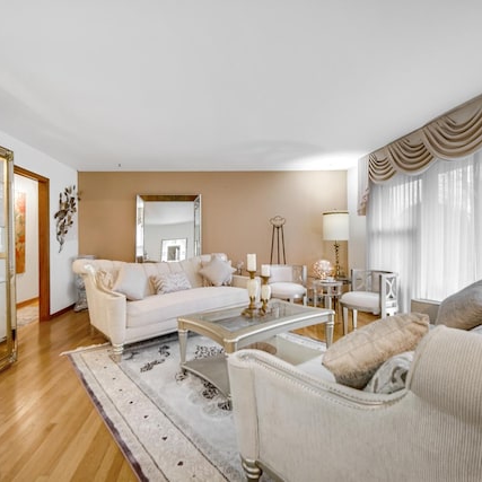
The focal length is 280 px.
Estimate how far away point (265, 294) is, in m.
2.537
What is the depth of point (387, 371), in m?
0.809
